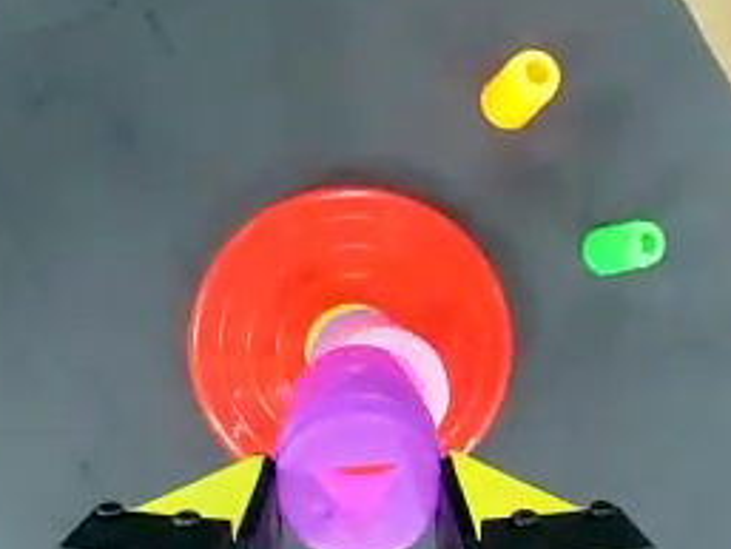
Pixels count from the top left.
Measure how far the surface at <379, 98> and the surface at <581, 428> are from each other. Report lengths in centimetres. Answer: 22.9 centimetres
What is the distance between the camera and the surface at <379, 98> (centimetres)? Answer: 33.6 centimetres
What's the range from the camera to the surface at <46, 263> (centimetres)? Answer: 31.7 centimetres
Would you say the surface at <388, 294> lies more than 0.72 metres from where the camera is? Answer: no
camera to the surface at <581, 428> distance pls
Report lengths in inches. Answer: 13.3 inches
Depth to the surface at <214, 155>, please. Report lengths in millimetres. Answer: 327 millimetres
